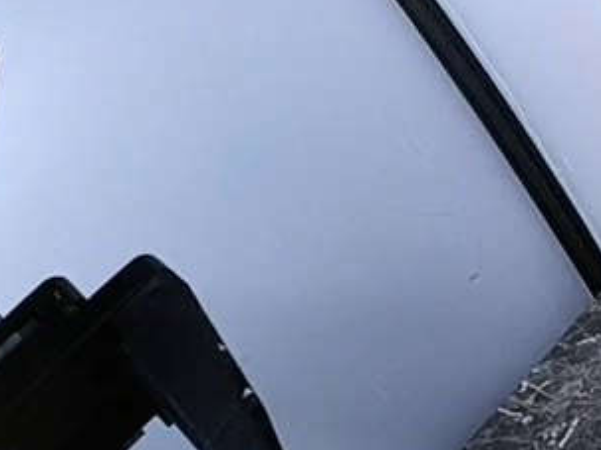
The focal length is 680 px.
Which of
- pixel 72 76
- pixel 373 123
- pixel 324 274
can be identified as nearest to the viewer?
pixel 72 76

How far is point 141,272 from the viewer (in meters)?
0.15

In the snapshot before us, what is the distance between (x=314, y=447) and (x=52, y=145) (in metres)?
0.40

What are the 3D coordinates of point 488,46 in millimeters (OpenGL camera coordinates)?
(217, 213, -762)

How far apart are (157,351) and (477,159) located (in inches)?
27.94

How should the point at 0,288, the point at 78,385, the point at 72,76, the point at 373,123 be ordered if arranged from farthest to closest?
the point at 373,123
the point at 72,76
the point at 0,288
the point at 78,385

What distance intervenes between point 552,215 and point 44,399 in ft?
2.50

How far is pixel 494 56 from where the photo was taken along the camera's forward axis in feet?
2.51

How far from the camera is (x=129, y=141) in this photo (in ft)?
2.16

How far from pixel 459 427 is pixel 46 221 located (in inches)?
19.41

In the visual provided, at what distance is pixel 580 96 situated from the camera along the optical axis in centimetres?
69.4

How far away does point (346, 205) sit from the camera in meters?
0.73

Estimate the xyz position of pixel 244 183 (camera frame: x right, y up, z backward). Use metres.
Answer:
(-0.057, 0.043, -0.694)

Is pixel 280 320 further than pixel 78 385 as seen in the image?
Yes

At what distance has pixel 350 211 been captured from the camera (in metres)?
0.73

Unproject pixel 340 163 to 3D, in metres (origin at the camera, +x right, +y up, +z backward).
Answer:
(0.042, 0.067, -0.735)

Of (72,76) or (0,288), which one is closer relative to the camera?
(0,288)

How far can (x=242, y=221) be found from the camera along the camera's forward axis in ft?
2.25

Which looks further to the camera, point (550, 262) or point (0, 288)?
point (550, 262)

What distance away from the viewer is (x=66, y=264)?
61.8cm

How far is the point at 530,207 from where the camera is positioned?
2.682 ft

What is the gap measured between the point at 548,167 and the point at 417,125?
17.5 centimetres

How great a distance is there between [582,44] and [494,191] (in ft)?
0.72
